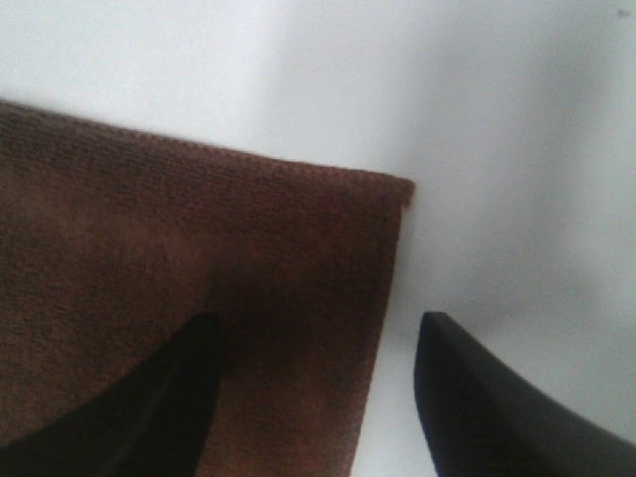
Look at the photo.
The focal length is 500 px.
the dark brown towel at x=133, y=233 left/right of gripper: left
